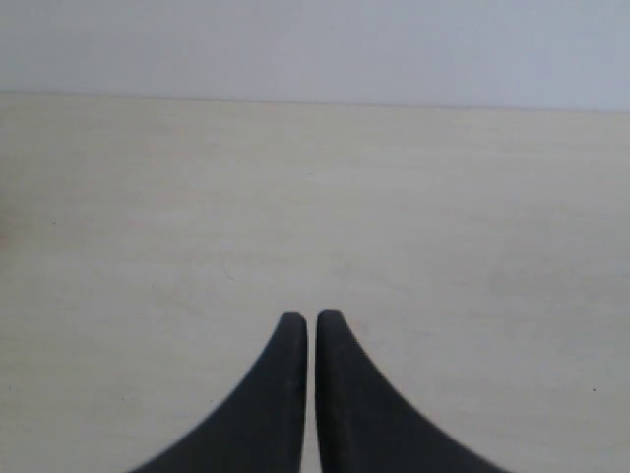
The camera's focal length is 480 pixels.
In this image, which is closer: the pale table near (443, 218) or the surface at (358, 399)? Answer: the surface at (358, 399)
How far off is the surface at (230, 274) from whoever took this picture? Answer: about 40 cm
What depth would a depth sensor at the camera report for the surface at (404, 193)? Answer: about 49 cm
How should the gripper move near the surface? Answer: Slowly, without scraping it.
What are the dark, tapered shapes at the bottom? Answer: They look like the two fingers of the gripper.
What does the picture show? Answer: A mostly bare, pale wood-like surface with a plain light background behind it and two dark gripper fingers in front.
